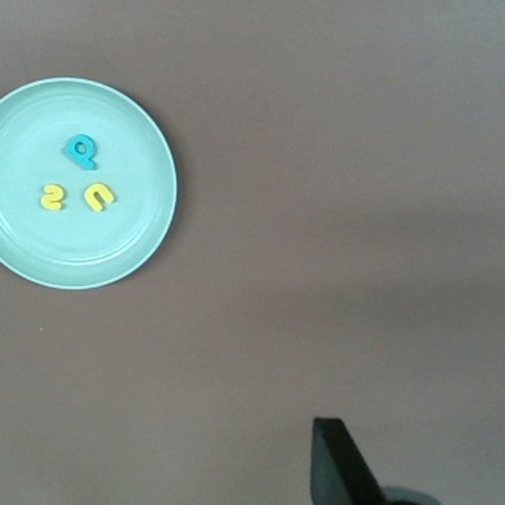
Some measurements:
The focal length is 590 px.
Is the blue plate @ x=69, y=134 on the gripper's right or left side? left
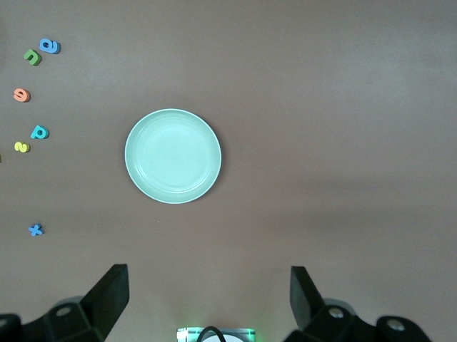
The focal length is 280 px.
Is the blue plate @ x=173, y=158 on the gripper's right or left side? left
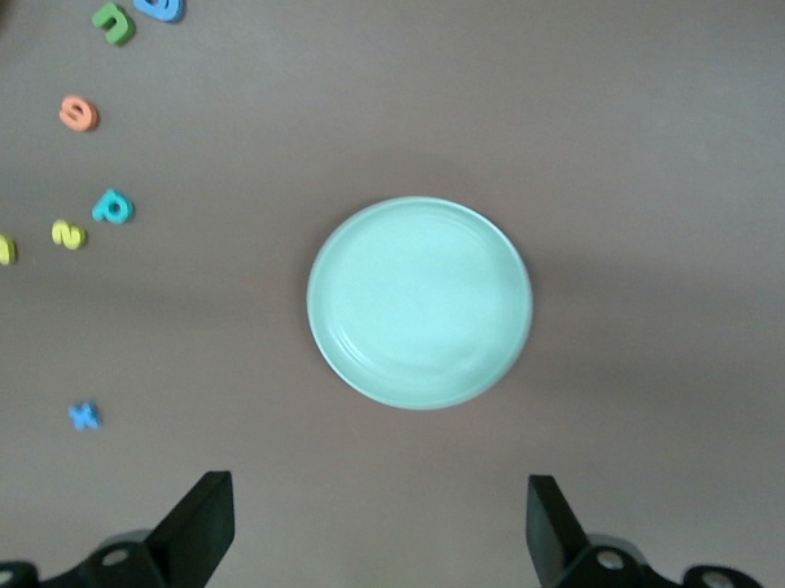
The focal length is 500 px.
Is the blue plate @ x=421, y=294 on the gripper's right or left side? right
